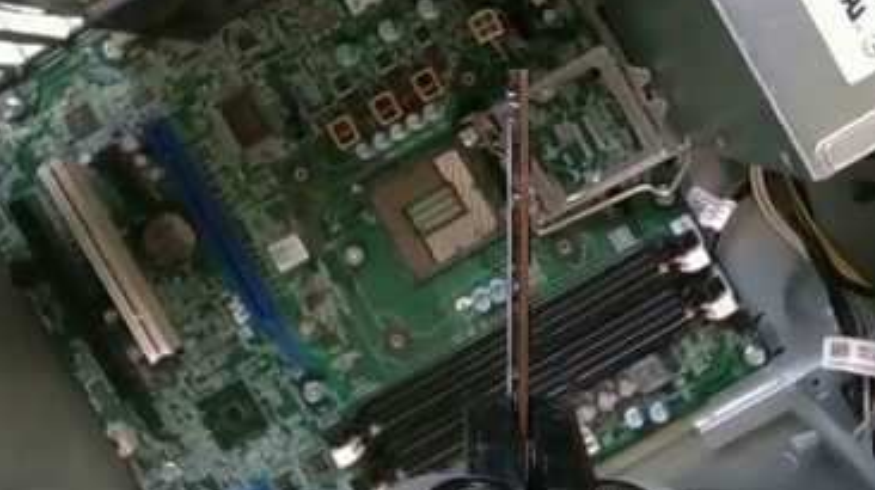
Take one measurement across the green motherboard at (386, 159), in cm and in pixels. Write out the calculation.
Actual size ≈ 24.2 cm
Endpoints: (64, 352), (595, 34)
Size in pixels = √((595 − 64)² + (352 − 34)²) = 619 px
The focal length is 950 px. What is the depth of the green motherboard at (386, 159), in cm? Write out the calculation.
Distance = focal length × actual size / size in pixels = 950 × 24.2 / 619 = 37.1 cm
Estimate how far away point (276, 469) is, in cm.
37.3
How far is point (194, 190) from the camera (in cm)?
36.0
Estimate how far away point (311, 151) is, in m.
0.366
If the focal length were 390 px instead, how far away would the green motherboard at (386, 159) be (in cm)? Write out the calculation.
Distance = focal length × actual size / size in pixels = 390 × 24.2 / 619 = 15.2 cm
